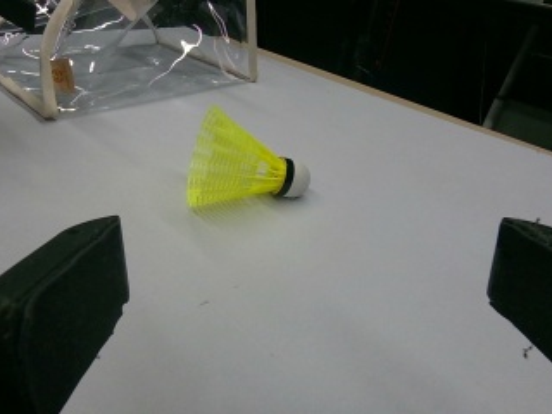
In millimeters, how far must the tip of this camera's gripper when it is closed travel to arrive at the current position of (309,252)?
114

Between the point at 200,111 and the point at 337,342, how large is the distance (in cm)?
28.3

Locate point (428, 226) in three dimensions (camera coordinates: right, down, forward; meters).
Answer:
(0.106, 0.014, 0.260)

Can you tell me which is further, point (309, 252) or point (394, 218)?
point (394, 218)

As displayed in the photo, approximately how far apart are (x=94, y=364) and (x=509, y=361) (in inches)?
7.33

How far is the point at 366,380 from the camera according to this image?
0.16 m

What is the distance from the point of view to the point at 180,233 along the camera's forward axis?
224mm

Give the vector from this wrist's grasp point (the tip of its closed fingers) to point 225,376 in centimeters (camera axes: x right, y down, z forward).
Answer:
(-3.0, 6.1, 4.1)

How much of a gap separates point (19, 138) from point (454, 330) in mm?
331

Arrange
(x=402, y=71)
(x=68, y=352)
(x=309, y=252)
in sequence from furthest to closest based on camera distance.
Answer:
(x=402, y=71) > (x=309, y=252) > (x=68, y=352)

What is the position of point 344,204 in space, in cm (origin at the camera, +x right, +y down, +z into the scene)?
(4.9, -0.2, 27.1)

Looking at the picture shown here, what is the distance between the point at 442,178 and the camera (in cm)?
32.3

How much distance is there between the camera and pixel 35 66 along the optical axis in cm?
40.9

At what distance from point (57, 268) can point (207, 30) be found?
443 mm

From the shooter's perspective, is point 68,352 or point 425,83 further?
point 425,83

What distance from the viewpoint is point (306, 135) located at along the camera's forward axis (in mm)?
365

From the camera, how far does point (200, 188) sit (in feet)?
0.77

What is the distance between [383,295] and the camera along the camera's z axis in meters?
0.20

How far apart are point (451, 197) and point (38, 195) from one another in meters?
0.30

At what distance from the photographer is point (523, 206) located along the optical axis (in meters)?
0.30

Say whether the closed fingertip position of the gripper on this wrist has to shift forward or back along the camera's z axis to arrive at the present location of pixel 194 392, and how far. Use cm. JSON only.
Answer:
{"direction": "forward", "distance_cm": 3.4}

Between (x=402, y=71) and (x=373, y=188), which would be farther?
(x=402, y=71)

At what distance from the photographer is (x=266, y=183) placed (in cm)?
24.7

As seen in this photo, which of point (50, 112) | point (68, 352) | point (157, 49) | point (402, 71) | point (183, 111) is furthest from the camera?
point (402, 71)

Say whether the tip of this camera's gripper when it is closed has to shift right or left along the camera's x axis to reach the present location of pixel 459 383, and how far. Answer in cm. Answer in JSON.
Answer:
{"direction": "right", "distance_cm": 7.2}

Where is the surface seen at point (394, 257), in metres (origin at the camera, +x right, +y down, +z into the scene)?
(0.072, 0.031, 0.229)
